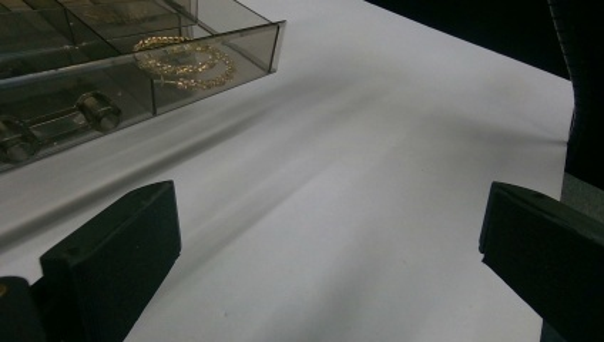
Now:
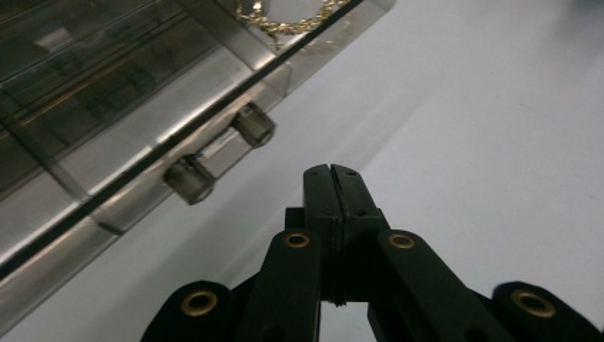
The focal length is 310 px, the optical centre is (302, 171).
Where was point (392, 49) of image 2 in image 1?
[301, 129]
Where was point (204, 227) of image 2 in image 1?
hidden
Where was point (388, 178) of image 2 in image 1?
[285, 230]
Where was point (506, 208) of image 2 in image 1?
[408, 261]
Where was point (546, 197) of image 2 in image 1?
[448, 252]
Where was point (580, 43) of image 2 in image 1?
[464, 135]
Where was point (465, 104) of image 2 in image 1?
[366, 172]
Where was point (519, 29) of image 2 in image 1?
[413, 123]
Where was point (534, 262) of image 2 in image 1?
[442, 317]
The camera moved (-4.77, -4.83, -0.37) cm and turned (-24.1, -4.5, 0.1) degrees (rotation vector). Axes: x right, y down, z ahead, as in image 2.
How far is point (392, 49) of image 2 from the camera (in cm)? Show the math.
Same point in image 1: (301, 129)
Lens distortion: small
Without the rotation = (301, 129) rotated by (24.1, 4.5, -0.1) degrees = (327, -22)
Disparity in y = -22 - 49 = -71 px
Pixels from centre = -22 - 171 = -193 px
Depth = (focal length × move down - pixels from centre × move ahead) / disparity = (310 × (-4.83) - (-193) × (-0.37)) / (-71) = (-1497.3 - 71.41) / (-71) = -1568.71 / (-71) = 22.1 cm
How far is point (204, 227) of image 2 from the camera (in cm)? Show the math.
Same point in image 1: hidden, so can't triangulate
Estimated depth ≈ 16.4 cm
